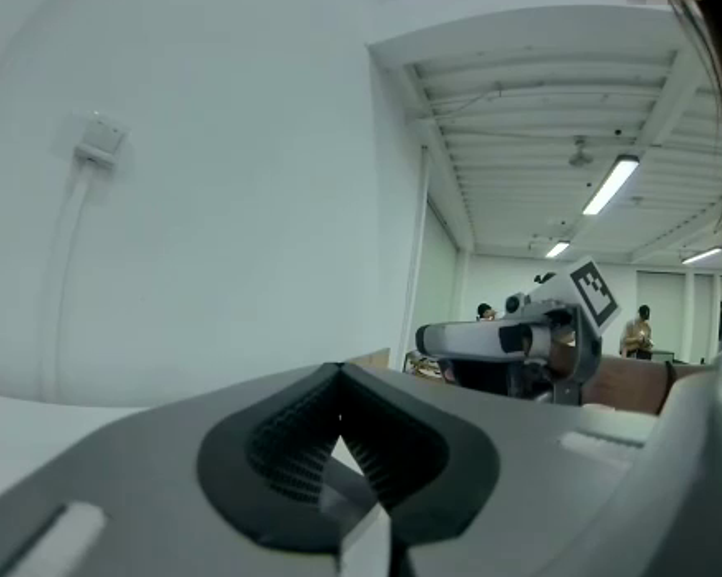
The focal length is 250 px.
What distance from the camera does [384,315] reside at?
5.419 ft

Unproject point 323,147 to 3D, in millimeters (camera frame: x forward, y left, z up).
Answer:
(866, 141, 552)

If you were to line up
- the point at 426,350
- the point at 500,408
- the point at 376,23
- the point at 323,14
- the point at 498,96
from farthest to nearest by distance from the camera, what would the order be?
1. the point at 498,96
2. the point at 376,23
3. the point at 323,14
4. the point at 426,350
5. the point at 500,408

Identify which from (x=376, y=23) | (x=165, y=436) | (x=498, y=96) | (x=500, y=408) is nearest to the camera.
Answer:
(x=165, y=436)

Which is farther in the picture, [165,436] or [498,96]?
[498,96]

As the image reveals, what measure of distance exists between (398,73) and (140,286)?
5.785 feet

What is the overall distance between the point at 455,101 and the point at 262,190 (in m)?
1.906

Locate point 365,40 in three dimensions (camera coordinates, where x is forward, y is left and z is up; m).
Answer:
(0.993, -0.059, 1.396)

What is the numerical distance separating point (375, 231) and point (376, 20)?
131.9cm

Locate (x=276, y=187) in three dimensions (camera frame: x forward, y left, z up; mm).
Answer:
(702, 265, 313)

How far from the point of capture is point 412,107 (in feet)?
5.075

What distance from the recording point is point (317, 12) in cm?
65.0

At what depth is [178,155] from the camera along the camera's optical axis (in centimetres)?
42.4

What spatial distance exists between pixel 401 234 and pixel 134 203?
5.208 ft

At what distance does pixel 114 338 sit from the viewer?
15.01 inches

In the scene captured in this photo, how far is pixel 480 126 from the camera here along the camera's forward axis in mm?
1893

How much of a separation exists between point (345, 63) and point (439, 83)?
1058mm

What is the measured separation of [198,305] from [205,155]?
14.91 inches

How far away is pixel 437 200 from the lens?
3.138m

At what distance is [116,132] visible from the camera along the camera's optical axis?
284 millimetres

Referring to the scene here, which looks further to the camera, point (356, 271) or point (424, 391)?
point (356, 271)

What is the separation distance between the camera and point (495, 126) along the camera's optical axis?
1.849 m

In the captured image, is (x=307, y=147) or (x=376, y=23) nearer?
(x=307, y=147)
